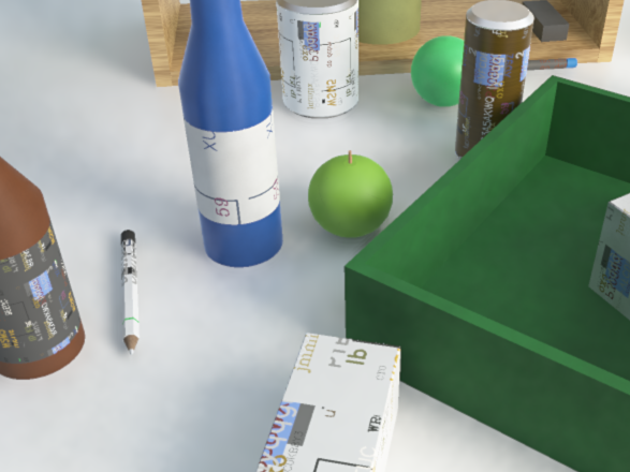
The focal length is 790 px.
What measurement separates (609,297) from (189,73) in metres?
0.318

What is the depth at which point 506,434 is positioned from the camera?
1.506 ft

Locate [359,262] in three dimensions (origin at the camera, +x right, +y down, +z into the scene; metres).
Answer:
(0.026, 0.016, 0.472)

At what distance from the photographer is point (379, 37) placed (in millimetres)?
840

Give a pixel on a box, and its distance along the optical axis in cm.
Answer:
[332, 425], 40.3 cm

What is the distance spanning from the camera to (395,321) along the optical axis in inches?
18.39

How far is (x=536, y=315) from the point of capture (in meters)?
0.532

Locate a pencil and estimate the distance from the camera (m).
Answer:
(129, 291), 0.558 m

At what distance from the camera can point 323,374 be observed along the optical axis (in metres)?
0.430

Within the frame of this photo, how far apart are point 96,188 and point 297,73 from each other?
0.677 feet

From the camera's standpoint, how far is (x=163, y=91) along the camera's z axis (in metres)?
0.808

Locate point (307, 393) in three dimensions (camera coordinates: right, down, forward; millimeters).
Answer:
(-4, 83, 420)

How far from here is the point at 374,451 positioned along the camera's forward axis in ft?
1.277

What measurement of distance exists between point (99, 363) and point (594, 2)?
629 mm

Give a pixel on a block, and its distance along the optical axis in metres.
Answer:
(547, 21), 0.836 metres

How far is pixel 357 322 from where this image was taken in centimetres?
49.0
